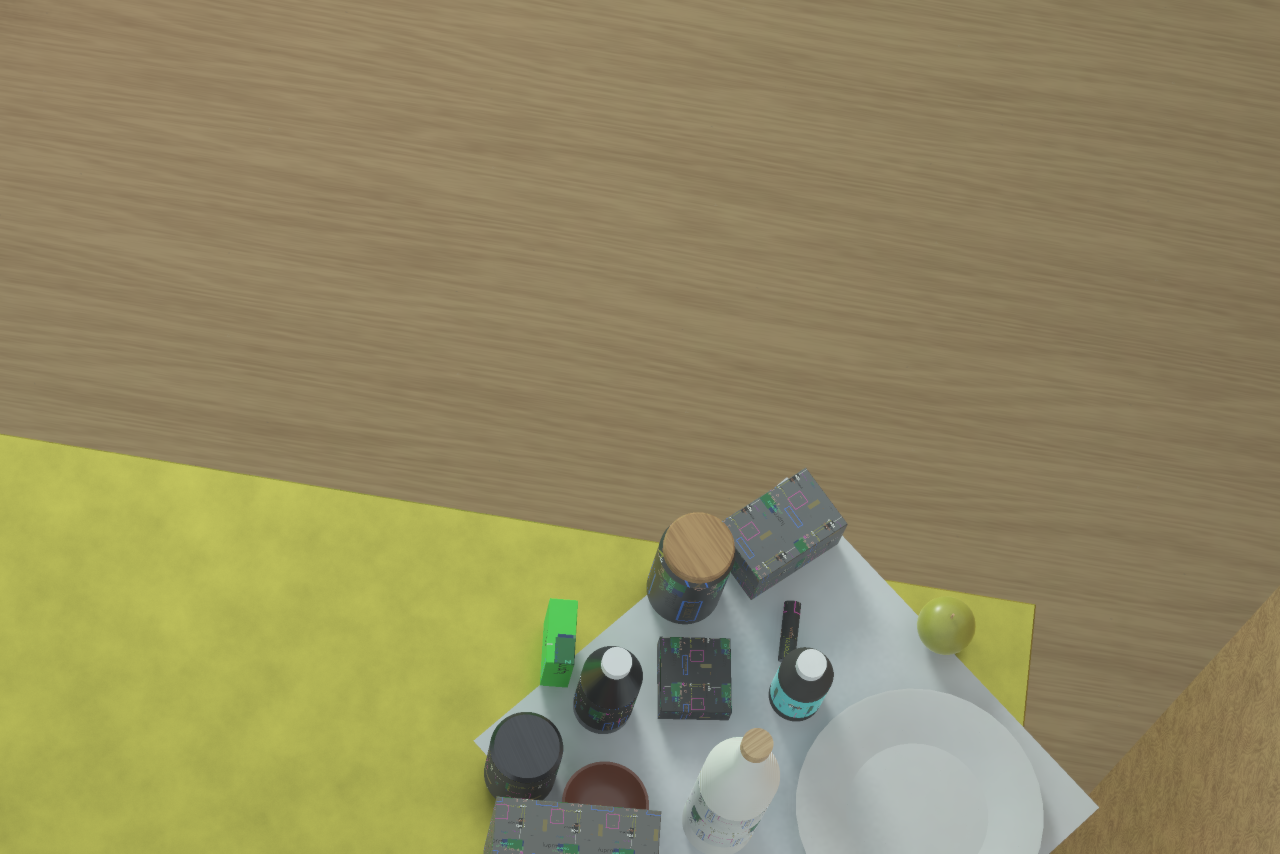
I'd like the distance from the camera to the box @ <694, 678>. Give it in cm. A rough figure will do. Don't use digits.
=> Three hundred forty-three centimetres
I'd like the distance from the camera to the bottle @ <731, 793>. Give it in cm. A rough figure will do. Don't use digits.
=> Three hundred twenty-one centimetres
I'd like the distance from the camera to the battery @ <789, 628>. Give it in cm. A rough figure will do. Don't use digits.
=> Three hundred forty-seven centimetres
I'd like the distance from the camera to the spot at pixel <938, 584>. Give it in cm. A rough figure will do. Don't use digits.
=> Four hundred fifty-two centimetres
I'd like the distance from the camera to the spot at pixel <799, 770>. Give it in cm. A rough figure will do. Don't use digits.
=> Three hundred forty-four centimetres
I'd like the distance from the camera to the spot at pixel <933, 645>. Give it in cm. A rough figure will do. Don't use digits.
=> Three hundred forty-six centimetres
